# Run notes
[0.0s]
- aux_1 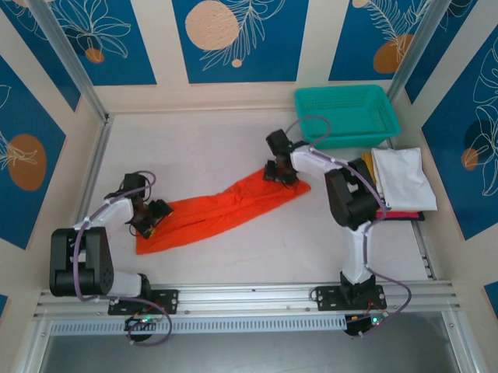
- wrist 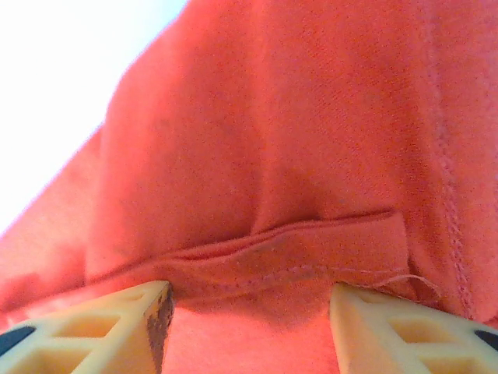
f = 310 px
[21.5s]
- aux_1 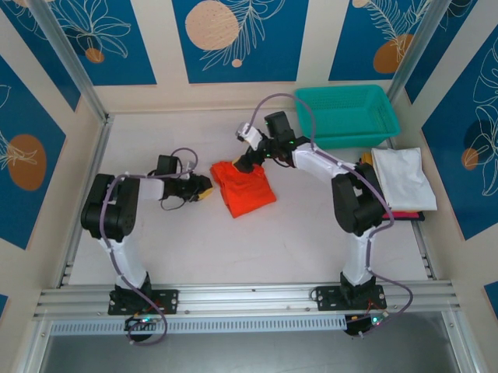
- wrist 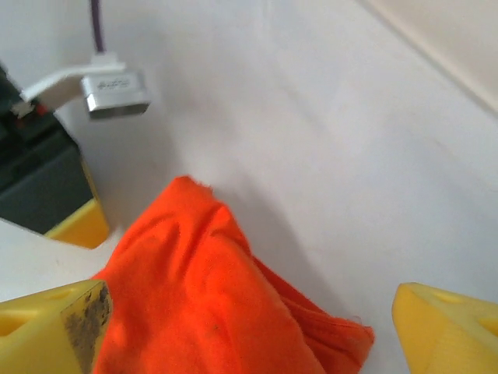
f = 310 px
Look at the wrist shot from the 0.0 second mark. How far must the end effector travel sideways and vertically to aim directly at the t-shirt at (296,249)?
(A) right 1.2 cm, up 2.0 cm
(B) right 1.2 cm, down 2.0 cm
A
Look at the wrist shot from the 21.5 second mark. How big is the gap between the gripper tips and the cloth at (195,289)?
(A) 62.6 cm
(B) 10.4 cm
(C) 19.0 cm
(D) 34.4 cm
B
